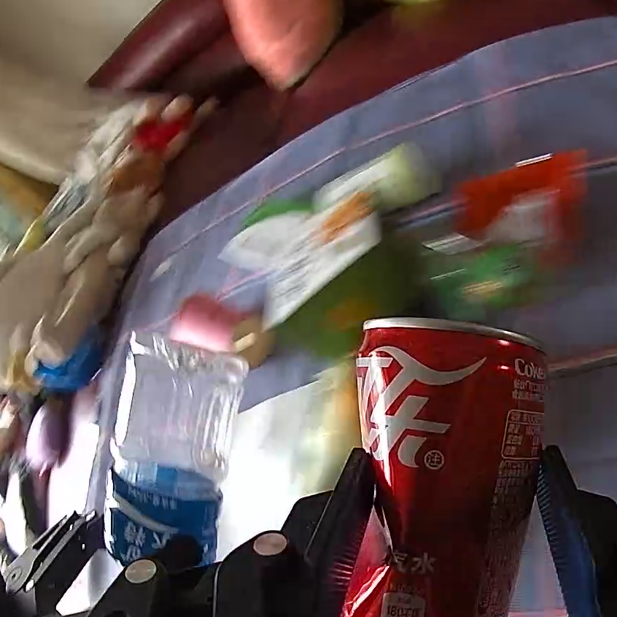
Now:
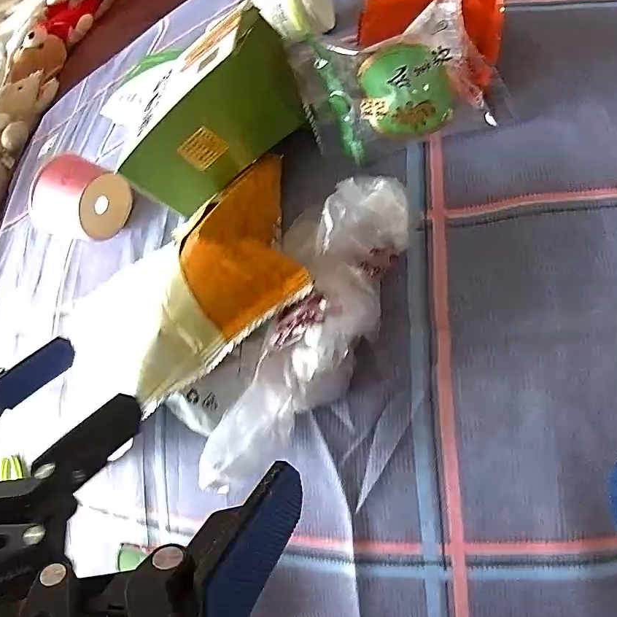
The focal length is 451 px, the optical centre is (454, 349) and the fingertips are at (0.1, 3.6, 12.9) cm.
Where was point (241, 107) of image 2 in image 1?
[375, 286]
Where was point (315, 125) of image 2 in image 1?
[435, 294]
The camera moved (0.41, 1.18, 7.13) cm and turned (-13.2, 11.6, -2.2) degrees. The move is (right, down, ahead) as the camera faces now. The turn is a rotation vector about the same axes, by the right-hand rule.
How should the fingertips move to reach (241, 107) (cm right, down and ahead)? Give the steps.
In image 1: (375, 286)
Lens distortion: too large to triangulate
Depth ≈ 17.6 cm
Right of the camera ≈ -10.2 cm
Down from the camera ≈ -11.6 cm
Offset = (right, down, depth) - fingertips = (-10.2, -11.6, 17.6) - (0.1, 3.6, 12.9) = (-10.3, -15.2, 4.7) cm
Would the fingertips close on that exact spot? no
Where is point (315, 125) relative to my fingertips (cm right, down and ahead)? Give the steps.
In image 1: (435, 294)
Lens distortion: too large to triangulate
Depth ≈ 19.9 cm
Right of the camera ≈ -7.0 cm
Down from the camera ≈ -11.3 cm
Offset = (right, down, depth) - fingertips = (-7.0, -11.3, 19.9) - (0.1, 3.6, 12.9) = (-7.1, -14.9, 7.0) cm
Would the fingertips close on that exact spot? no
